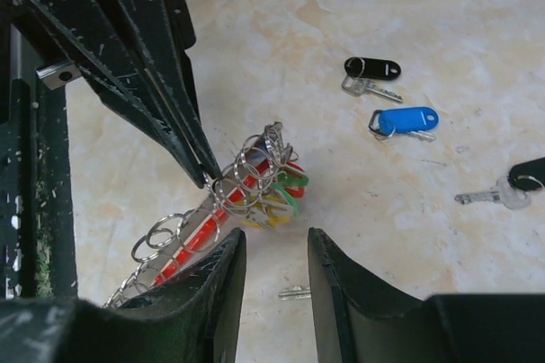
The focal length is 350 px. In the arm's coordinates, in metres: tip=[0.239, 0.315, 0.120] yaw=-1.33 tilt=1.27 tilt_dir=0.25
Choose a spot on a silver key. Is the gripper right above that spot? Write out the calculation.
Silver key: at (354, 86)
Where the gripper would land: (288, 277)
Error right in the image ≈ 0.057 m
Error up in the image ≈ 0.158 m
Image right, in the arm's axes = (cos(yaw), sin(yaw)) = (cos(-1.33), sin(-1.33)) = (0.238, -0.971)
Image up, in the arm's axes = (-sin(yaw), cos(yaw)) = (0.971, 0.238)
Move = error right × image right + error up × image up = 0.057 × (0.238, -0.971) + 0.158 × (0.971, 0.238) = (0.167, -0.018) m
Target = tip + move = (0.239, 0.315) + (0.167, -0.018) = (0.406, 0.297) m
Length of the move = √(0.167² + (-0.018)²) = 0.168 m
Lined up (within 0.02 m)? 0.168 ≥ 0.02, so no
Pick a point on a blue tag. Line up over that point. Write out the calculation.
Blue tag: at (398, 120)
Where the gripper would land: (288, 277)
Error right in the image ≈ 0.089 m
Error up in the image ≈ 0.120 m
Image right, in the arm's axes = (cos(yaw), sin(yaw)) = (cos(-1.33), sin(-1.33)) = (0.238, -0.971)
Image up, in the arm's axes = (-sin(yaw), cos(yaw)) = (0.971, 0.238)
Move = error right × image right + error up × image up = 0.089 × (0.238, -0.971) + 0.120 × (0.971, 0.238) = (0.138, -0.058) m
Target = tip + move = (0.239, 0.315) + (0.138, -0.058) = (0.377, 0.257) m
Length of the move = √(0.138² + (-0.058)²) = 0.150 m
Lined up to begin with (within 0.02 m)? 0.150 ≥ 0.02, so no
